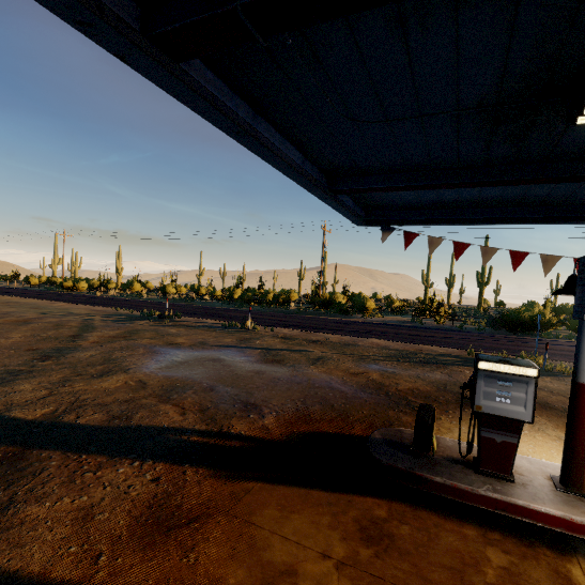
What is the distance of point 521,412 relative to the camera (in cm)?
417

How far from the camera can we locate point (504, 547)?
3.39 m

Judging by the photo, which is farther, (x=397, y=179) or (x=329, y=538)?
(x=397, y=179)

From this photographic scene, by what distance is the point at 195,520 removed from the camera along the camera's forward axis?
357 centimetres

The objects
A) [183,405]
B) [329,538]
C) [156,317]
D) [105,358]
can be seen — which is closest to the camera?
[329,538]

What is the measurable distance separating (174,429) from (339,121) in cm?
515

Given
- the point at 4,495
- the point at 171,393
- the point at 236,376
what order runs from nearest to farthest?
1. the point at 4,495
2. the point at 171,393
3. the point at 236,376

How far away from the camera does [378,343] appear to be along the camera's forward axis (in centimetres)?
1484

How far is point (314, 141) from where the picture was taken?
429 centimetres

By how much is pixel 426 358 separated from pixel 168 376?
28.6 feet

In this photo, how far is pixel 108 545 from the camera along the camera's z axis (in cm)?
310

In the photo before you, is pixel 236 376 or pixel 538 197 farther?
pixel 236 376

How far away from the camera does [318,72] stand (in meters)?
2.92

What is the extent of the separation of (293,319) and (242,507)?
19.7m

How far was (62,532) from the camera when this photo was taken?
3249 millimetres

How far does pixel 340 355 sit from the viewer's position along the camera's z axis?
12241 millimetres

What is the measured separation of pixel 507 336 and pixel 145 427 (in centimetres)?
2117

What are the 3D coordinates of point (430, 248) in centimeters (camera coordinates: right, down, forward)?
(286, -89, 709)

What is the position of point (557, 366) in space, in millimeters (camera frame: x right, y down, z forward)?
(8734, 2458, 11068)

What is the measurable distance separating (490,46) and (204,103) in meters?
2.20

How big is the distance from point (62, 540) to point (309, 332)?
48.0 ft

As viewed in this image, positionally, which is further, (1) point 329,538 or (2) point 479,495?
(2) point 479,495

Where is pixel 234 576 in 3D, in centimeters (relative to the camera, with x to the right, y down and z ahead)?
(-50, 247, 286)
